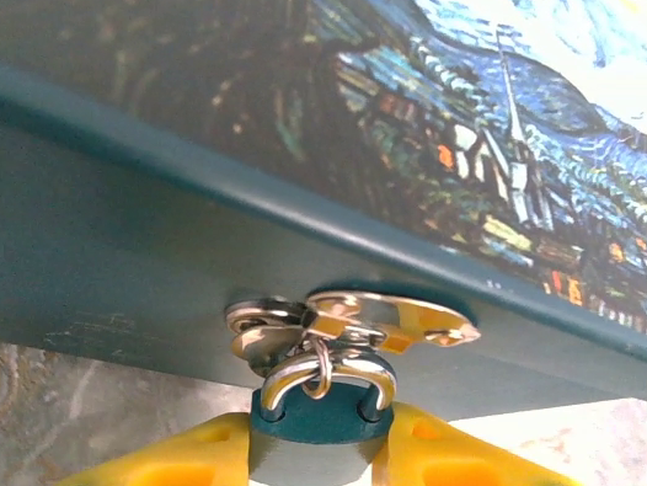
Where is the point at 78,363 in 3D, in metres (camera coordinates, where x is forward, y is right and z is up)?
(0.107, -0.056, -0.028)

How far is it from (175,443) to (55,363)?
4.8 centimetres

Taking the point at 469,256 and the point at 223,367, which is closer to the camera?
the point at 469,256

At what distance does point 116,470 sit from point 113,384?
4.9 centimetres

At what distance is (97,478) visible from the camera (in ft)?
0.21

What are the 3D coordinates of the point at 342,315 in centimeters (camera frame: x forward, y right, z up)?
(6.2, 0.2, -0.9)

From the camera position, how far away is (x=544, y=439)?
0.632 feet

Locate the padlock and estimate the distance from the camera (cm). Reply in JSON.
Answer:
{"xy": [320, 436], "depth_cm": 7.6}

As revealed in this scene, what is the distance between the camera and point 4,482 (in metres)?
0.09

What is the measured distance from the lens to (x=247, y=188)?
1.80 inches

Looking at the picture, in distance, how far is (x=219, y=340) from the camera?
8.6 cm

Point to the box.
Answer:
(129, 233)

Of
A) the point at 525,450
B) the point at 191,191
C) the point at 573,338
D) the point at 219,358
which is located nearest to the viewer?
the point at 191,191

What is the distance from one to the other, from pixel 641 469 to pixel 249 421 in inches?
9.07

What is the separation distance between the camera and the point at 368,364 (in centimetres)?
7.2

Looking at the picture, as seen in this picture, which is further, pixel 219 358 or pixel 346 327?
pixel 219 358

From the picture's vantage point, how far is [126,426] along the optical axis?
0.360 ft

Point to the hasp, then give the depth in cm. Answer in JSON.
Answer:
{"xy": [400, 316], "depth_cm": 6.1}

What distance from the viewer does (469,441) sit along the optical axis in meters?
0.08

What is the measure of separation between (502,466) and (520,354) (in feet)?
0.05
